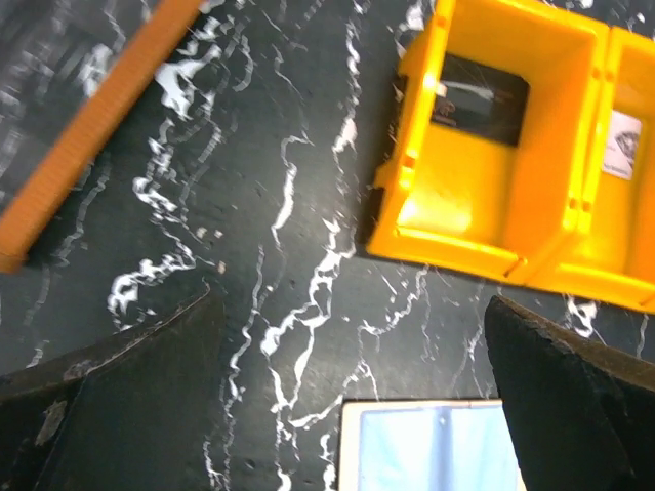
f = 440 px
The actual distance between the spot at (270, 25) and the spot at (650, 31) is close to 33 cm.
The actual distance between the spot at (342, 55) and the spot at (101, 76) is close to 17 cm.
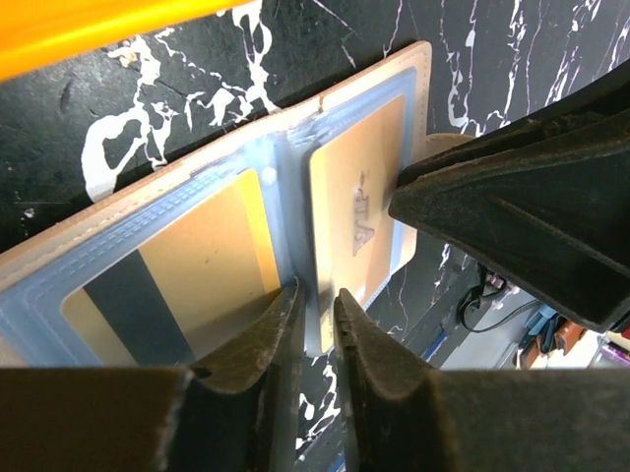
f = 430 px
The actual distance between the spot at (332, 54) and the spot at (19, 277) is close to 9 cm.
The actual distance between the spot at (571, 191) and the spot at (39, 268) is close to 13 cm.
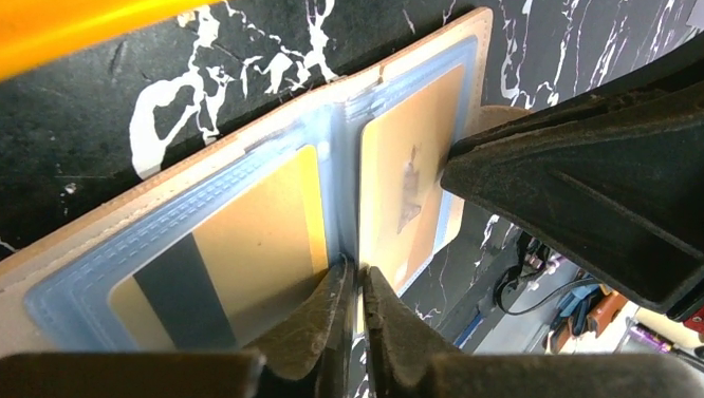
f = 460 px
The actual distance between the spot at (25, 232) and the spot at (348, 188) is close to 7 cm.
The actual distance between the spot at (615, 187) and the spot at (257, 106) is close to 10 cm.
